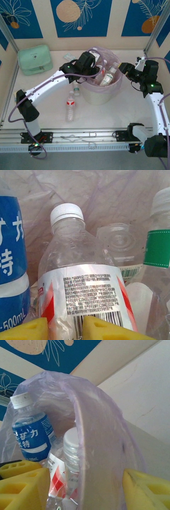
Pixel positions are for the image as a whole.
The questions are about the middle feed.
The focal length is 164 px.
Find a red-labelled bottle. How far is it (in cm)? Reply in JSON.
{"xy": [87, 294], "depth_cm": 9.7}
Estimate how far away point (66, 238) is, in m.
0.127
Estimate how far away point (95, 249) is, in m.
0.119
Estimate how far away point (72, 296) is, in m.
0.097
